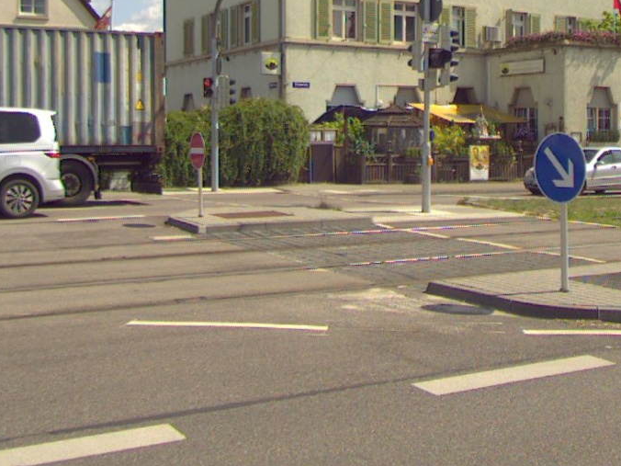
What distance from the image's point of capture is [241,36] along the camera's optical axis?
35.9m

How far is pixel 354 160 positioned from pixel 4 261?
65.2ft

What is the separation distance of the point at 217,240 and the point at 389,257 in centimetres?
284

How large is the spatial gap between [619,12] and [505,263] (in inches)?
1121

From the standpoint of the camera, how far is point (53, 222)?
14.2 meters

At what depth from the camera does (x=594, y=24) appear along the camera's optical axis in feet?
116

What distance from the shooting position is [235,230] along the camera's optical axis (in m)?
13.5

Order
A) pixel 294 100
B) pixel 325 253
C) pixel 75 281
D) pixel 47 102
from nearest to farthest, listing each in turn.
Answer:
pixel 75 281 → pixel 325 253 → pixel 47 102 → pixel 294 100

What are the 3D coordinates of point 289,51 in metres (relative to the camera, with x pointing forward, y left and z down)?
(32.59, 0.76, -6.35)

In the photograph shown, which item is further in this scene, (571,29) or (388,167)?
(571,29)

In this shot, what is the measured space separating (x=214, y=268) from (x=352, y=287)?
1.84 metres

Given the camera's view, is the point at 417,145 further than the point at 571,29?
No

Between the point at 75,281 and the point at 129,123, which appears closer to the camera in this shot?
the point at 75,281

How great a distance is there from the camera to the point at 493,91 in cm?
3632

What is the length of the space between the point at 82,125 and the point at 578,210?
30.3ft

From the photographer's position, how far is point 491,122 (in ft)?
110

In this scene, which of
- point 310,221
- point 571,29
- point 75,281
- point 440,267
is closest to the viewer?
point 75,281

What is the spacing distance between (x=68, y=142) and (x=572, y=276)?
1059cm

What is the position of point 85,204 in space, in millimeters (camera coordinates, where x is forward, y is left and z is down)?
(17841, 4397, -546)

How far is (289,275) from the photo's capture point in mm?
9470

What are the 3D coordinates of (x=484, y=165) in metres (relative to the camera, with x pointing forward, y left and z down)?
(32.08, -6.21, -2.30)

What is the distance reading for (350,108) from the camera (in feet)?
106

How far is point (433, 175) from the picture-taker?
30776 mm
